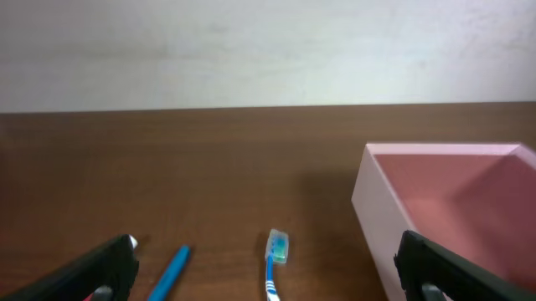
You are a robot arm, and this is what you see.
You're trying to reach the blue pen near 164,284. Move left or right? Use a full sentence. Compared with the jaws, the blue pen near 164,284 is off to the left.
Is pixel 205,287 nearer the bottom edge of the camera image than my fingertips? Yes.
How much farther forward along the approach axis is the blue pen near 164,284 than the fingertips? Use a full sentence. In the gripper's forward direction, the gap from the tips to the blue pen near 164,284 measures 104 mm.
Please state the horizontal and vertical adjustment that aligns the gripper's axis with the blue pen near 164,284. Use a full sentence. To line the gripper up with the blue pen near 164,284 in its own frame, it should move 99 mm left and 156 mm down.
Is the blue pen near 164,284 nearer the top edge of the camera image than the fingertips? No.
